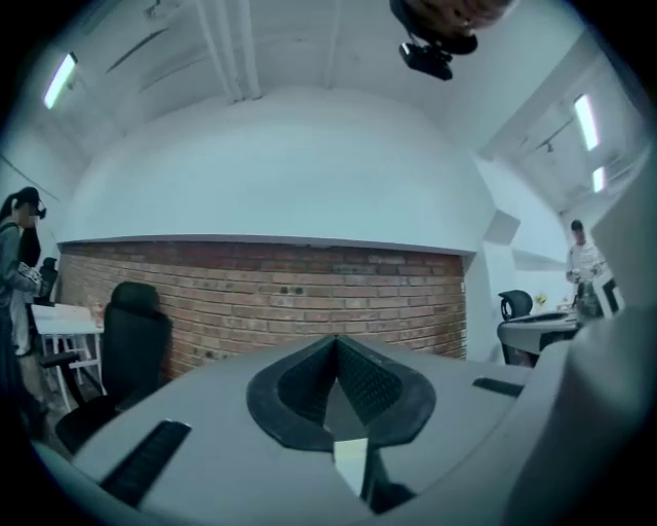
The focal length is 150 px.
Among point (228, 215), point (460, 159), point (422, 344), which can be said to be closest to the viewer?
point (228, 215)

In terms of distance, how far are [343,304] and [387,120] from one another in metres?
1.412

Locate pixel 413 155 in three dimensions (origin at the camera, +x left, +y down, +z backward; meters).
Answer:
(-0.546, -0.712, -0.855)

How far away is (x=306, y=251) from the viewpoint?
77.6cm

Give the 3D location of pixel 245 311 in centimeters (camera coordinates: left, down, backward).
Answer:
(41.5, 24.5, -66.8)

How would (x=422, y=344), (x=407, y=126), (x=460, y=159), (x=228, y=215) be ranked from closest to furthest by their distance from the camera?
(x=228, y=215), (x=422, y=344), (x=460, y=159), (x=407, y=126)

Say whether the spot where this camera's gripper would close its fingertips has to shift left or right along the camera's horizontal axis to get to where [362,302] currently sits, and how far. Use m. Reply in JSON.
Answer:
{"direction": "right", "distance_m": 0.145}

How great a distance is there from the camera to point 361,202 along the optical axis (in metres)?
0.715

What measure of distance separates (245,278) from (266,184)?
1.580 ft

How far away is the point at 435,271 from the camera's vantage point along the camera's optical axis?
0.836 metres

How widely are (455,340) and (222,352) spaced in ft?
4.310

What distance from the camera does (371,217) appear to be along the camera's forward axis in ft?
2.305

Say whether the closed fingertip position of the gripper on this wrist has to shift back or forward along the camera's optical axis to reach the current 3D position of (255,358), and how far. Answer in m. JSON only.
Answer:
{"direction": "back", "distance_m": 0.040}

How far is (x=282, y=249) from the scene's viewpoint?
0.763 meters

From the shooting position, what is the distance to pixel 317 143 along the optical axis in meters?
0.789

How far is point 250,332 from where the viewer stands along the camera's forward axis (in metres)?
0.648

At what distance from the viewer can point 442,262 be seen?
0.859m

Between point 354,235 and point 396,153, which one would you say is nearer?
point 354,235

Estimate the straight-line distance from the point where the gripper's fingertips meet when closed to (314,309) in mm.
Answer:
635

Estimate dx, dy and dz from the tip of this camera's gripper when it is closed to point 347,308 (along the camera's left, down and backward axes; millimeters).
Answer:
(-67, 180, -621)

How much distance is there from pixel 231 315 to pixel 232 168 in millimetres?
781

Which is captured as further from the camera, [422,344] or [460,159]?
[460,159]

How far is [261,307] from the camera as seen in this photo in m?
0.683

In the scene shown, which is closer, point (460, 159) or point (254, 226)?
point (254, 226)

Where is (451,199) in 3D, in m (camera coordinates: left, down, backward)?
(-0.756, -0.390, -0.803)

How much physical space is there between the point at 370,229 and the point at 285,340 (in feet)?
2.126

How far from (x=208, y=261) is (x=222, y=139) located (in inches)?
32.66
